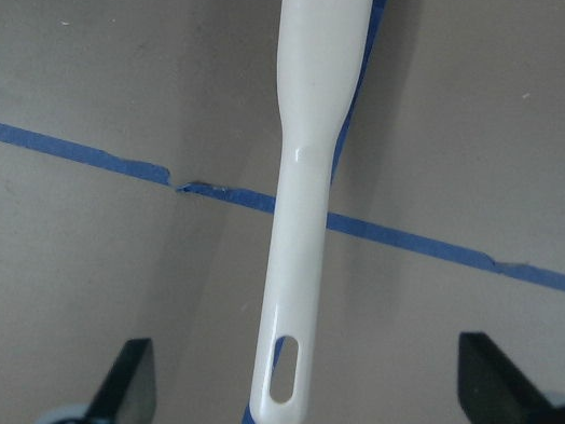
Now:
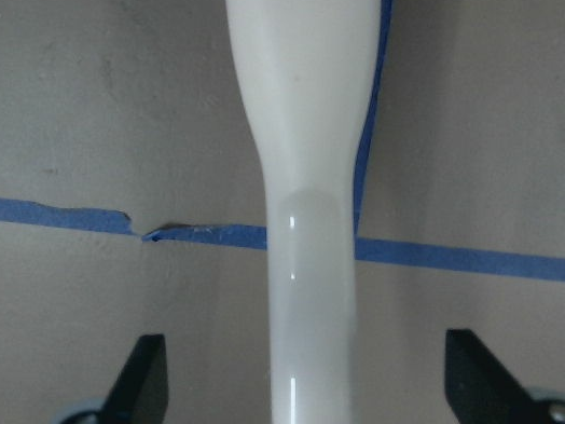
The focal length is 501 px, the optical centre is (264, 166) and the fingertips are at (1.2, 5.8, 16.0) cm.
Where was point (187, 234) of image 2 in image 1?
[207, 191]
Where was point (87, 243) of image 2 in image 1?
[135, 186]
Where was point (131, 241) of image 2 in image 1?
[167, 189]
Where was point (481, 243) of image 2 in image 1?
[405, 226]
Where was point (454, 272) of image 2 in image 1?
[385, 245]
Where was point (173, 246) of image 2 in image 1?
[196, 198]
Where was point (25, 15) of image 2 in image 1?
[131, 23]
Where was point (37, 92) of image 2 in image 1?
[126, 75]
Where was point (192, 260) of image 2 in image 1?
[207, 210]
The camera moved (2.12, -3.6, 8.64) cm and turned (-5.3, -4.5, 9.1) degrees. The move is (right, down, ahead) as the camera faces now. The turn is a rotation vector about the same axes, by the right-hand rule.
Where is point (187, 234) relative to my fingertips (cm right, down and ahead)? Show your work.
Match in image 1: (207, 191)
Lens distortion: small
Without the rotation = (207, 191) rotated by (5.3, 4.5, -9.1) degrees = (247, 150)
Shift in y = 150 - 234 = -84 px
Pixels from centre = 150 - 166 = -16 px
Depth = (focal length × move down - pixels from centre × move ahead) / shift = (501 × (-3.6) - (-16) × 8.64) / (-84) = (-1803.6 - (-138.24)) / (-84) = -1665.36 / (-84) = 19.8 cm
Right of the camera = (x - centre x) × depth / focal length = (187 - 264) × 19.8 / 501 = -3.0 cm
Down from the camera = (y - centre y) × depth / focal length = (234 - 166) × 19.8 / 501 = 2.7 cm
Offset = (right, down, depth) - fingertips = (-3.0, 2.7, 19.8) - (1.2, 5.8, 16.0) = (-4.2, -3.1, 3.8) cm
If I closed now, would that point be between the fingertips? no
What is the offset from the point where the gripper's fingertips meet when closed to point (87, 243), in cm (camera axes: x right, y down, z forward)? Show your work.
Match in image 1: (135, 186)
Lens distortion: small
Without the rotation = (135, 186) rotated by (5.3, 4.5, -9.1) degrees = (177, 157)
Shift in x = 177 - 87 = 90 px
Pixels from centre = 177 - 264 = -87 px
Depth = (focal length × move right - pixels from centre × move ahead) / shift = (501 × 2.12 - (-87) × 8.64) / 90 = (1062.12 - (-751.68)) / 90 = 1813.8 / 90 = 20.2 cm
Right of the camera = (x - centre x) × depth / focal length = (87 - 264) × 20.2 / 501 = -7.1 cm
Down from the camera = (y - centre y) × depth / focal length = (243 - 166) × 20.2 / 501 = 3.1 cm
Offset = (right, down, depth) - fingertips = (-7.1, 3.1, 20.2) - (1.2, 5.8, 16.0) = (-8.3, -2.7, 4.2) cm
If I closed now, would that point be between the fingertips? no
